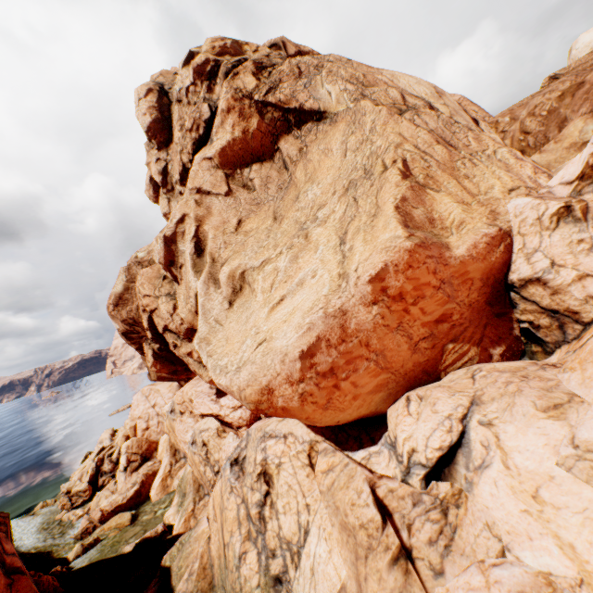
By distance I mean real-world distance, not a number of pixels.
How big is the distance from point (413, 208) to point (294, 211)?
16.4 feet

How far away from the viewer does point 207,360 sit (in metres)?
10.4

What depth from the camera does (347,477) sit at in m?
9.20

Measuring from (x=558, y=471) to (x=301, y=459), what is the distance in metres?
7.39

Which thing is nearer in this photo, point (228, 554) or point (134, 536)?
point (228, 554)

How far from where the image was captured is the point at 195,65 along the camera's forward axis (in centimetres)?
1656

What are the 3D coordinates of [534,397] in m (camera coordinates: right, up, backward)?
(5.57, -2.35, -6.95)

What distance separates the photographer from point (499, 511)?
21.7 feet

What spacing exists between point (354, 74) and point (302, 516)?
21.7m

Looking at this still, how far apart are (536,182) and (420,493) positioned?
12968mm

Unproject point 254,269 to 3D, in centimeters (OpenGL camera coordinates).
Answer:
(-165, 107, -1163)

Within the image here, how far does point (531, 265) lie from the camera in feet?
32.0

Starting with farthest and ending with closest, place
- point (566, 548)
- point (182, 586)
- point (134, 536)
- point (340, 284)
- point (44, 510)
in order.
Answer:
point (44, 510) > point (134, 536) > point (182, 586) > point (340, 284) > point (566, 548)

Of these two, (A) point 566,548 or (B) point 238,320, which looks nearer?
(A) point 566,548

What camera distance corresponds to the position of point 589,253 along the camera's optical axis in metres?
8.71

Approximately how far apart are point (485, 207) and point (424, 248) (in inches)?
168

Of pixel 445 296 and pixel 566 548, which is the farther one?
pixel 445 296

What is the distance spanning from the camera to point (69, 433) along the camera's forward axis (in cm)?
7250

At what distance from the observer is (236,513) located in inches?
438

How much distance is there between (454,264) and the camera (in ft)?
32.0

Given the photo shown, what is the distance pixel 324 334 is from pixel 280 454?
5494 mm

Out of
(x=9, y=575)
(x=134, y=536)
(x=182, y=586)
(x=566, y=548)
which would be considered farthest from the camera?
(x=134, y=536)

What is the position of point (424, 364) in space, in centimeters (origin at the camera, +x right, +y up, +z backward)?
(452, -240, -1045)
